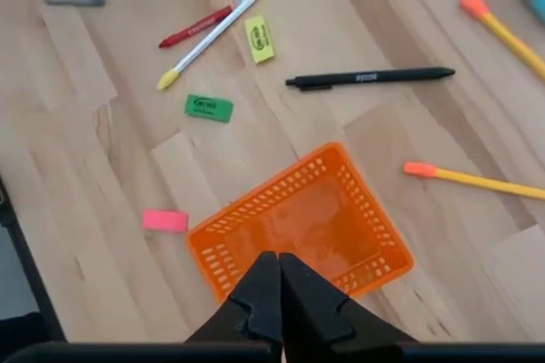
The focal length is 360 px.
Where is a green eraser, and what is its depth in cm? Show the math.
Location: (205, 106)
Endpoints: (187, 103), (231, 112)
Size in the image = sqrt((231 - 187)**2 + (112 - 103)**2) = 45 px
Actual size ~ 4.8 cm
Depth = focal length * actual size / size in the image = 360 * 4.8 / 45 = 38.4 cm
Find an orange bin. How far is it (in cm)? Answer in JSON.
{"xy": [312, 216], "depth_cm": 34.1}
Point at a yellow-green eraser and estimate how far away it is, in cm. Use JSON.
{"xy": [257, 29], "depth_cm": 35.7}
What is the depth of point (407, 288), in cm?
31.7
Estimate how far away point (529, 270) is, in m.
0.29
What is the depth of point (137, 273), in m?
0.40
